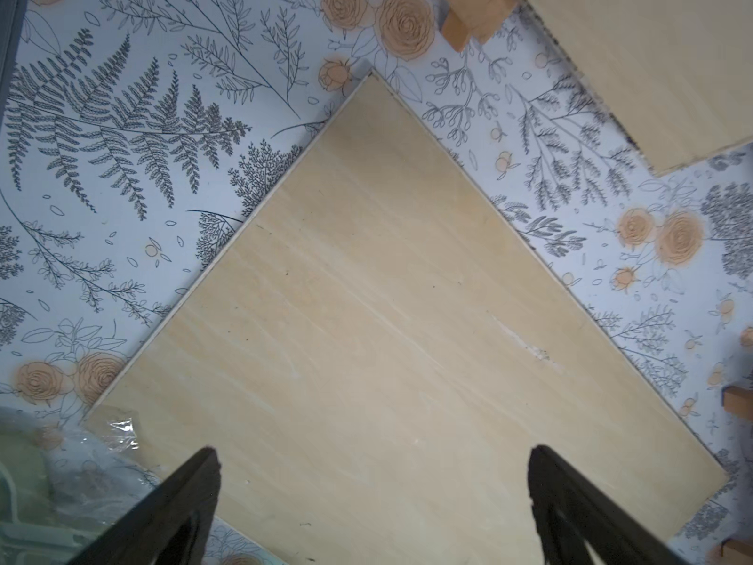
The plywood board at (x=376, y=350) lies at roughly 0.243m from the camera.
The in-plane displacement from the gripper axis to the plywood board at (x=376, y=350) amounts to 0.005m right and 0.066m down.
